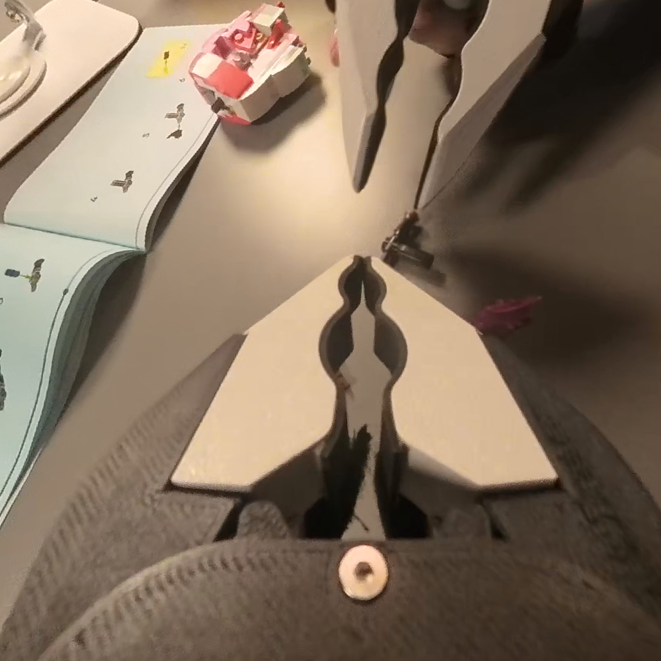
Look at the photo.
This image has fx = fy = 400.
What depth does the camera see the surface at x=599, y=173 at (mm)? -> Approx. 164 mm.
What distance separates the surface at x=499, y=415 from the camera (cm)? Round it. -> Approx. 7 cm.
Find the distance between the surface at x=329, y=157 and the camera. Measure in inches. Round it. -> Approx. 9 in.
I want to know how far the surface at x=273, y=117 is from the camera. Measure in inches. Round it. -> Approx. 10 in.
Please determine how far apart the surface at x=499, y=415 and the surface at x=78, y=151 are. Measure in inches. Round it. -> Approx. 13 in.
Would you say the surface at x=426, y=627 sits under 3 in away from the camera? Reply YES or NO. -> YES.
